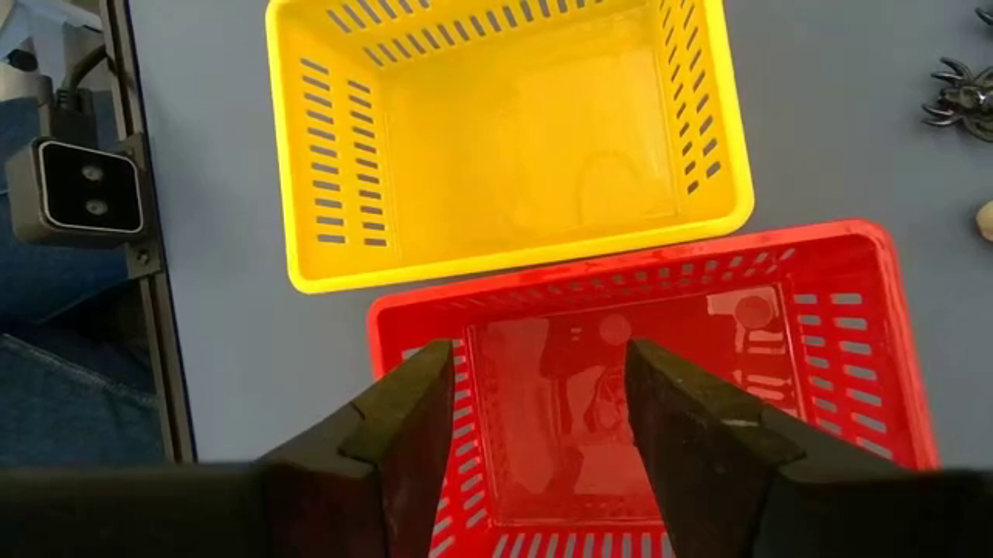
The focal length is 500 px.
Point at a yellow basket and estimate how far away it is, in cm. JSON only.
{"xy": [508, 132], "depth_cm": 21.6}
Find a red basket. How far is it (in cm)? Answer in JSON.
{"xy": [773, 304], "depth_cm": 18.3}
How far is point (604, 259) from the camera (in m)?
0.15
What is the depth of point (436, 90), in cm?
22.7
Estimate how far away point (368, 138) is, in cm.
22.3
